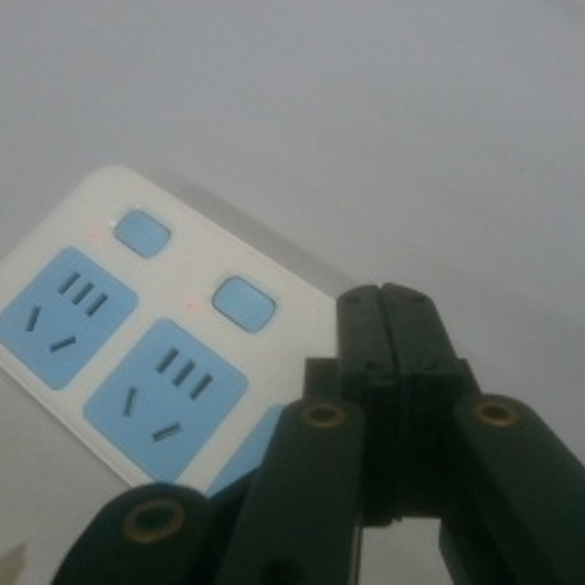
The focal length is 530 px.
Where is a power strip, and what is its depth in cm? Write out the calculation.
Position in the image: (149, 322)
Edges: (76, 434), (218, 227)
Size in the image = sqrt((218 - 76)**2 + (434 - 227)**2) = 251 px
Real size ~ 7.0 cm
Depth = focal length * real size / size in the image = 530 * 7.0 / 251 = 14.8 cm
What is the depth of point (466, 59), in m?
0.216
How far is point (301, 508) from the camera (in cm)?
5.5
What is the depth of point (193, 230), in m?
0.162
